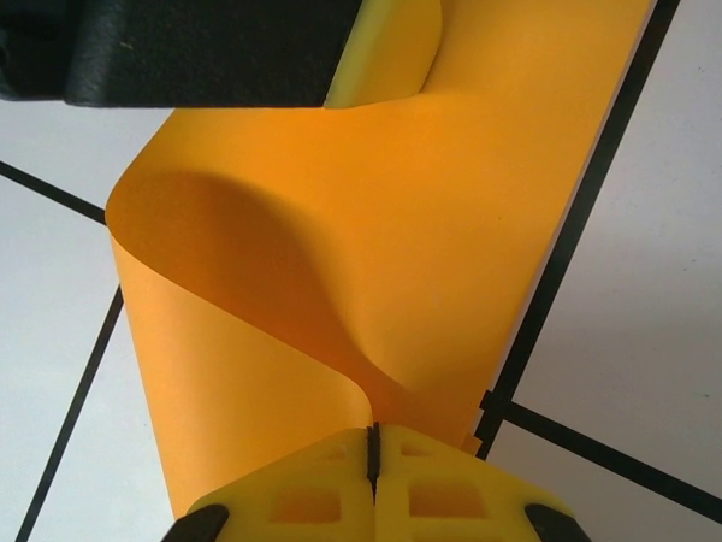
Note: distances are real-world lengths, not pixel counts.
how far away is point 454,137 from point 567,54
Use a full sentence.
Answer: In the real scene, point 567,54 and point 454,137 are separated by 0.028 m, point to point.
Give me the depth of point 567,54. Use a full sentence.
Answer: The estimated depth of point 567,54 from the camera is 0.098 m.
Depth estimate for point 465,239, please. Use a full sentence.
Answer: The z-distance from the camera to point 465,239 is 0.100 m.
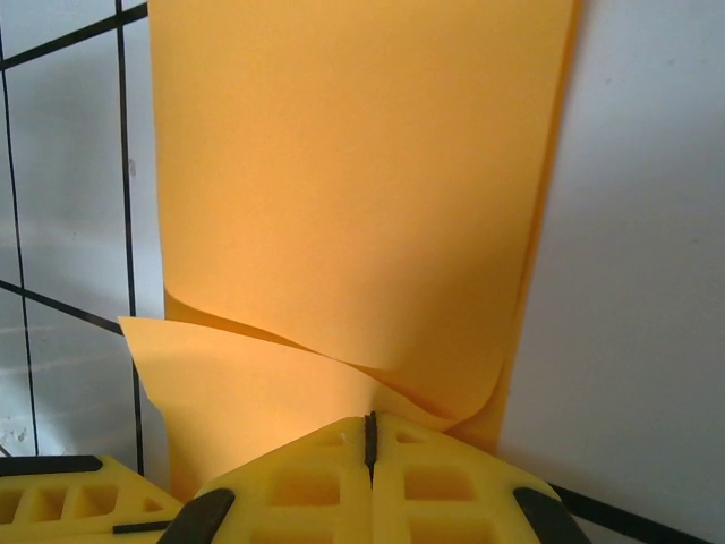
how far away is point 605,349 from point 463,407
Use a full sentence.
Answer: In the real scene, point 463,407 and point 605,349 are separated by 0.026 m, point to point.
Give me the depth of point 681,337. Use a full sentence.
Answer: The estimated depth of point 681,337 from the camera is 0.063 m.
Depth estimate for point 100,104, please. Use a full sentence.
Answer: The z-distance from the camera to point 100,104 is 0.148 m.
